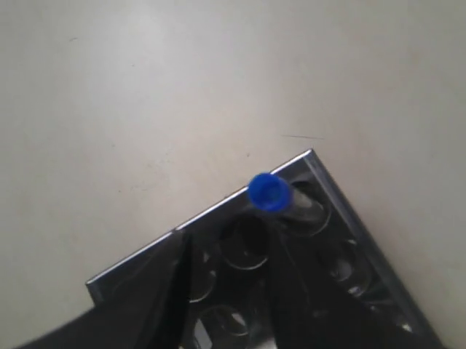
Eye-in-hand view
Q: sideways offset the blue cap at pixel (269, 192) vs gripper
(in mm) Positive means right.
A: 12
